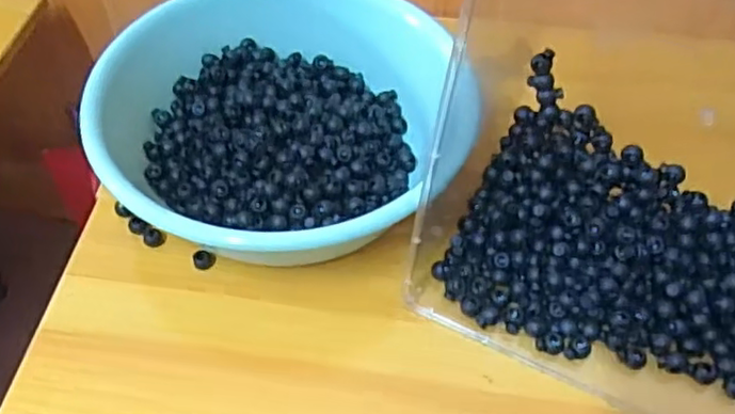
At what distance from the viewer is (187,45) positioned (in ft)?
1.968

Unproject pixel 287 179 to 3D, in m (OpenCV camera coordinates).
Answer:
(-0.062, -0.021, 0.539)

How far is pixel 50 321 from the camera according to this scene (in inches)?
19.95

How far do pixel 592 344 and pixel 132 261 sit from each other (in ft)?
1.161

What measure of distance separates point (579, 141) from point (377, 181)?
0.157 meters

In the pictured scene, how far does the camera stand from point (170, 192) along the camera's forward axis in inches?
21.88

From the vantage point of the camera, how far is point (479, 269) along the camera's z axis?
53.3 cm

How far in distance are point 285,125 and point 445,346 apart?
0.216 meters

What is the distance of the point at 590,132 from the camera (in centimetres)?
52.3

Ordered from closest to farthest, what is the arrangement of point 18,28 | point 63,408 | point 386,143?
point 63,408
point 386,143
point 18,28

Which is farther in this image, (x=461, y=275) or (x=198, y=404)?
(x=461, y=275)

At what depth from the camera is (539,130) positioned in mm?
524

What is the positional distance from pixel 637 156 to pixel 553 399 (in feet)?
0.605

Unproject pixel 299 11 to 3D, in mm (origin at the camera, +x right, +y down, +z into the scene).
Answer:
(-62, -177, 627)

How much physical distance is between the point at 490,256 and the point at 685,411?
0.168 metres

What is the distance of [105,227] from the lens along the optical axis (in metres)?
0.553

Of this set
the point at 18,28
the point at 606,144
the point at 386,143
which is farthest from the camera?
the point at 18,28

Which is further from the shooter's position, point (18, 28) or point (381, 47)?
point (18, 28)

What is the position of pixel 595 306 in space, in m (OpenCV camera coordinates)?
(0.162, 0.071, 0.505)

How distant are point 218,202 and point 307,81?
144 millimetres

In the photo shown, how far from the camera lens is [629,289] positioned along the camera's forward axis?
51.3cm

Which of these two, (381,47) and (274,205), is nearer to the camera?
(274,205)

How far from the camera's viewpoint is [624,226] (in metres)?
0.513
